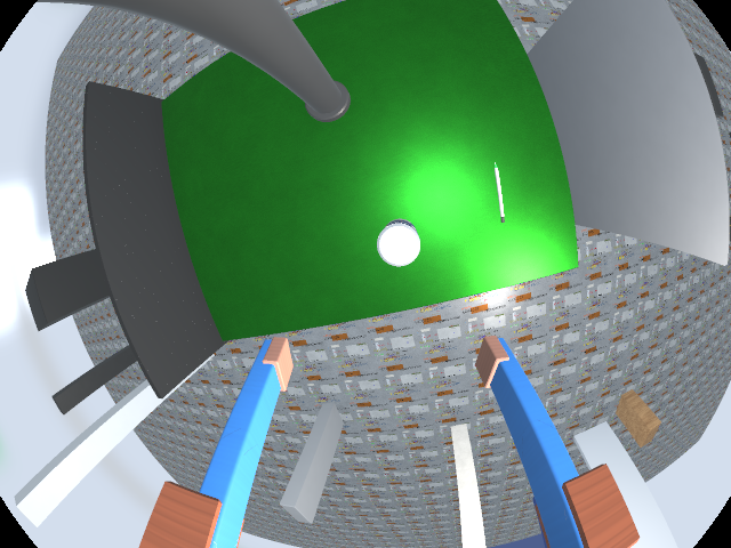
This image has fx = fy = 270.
> Depth to the can at <399, 243>, please. I need it in m. Just the number.
0.392
> Is the pen at <499, 193> farther from the camera than the spot at pixel <580, 164>? Return a boolean.
false
> I need the actual distance from the pen at <499, 193> to the can at <399, 243>, not the on-screen one. I need it in m. Just the number.
0.242
> i need the depth for the spot at pixel <376, 83>
I need it in m. Just the number.
0.433
> What is the depth value of the spot at pixel <162, 93>? I need it in m. Just the number.
1.089
> Tell me the distance from the camera to the spot at pixel <417, 62>. I need it in m. Just the number.
0.407
> what depth is the spot at pixel <246, 214> at
I need it in m. Just the number.
0.544
> Estimate the distance that separates the spot at pixel <104, 235> and the spot at pixel <417, 62>. I need it in m. Just the number.
0.721
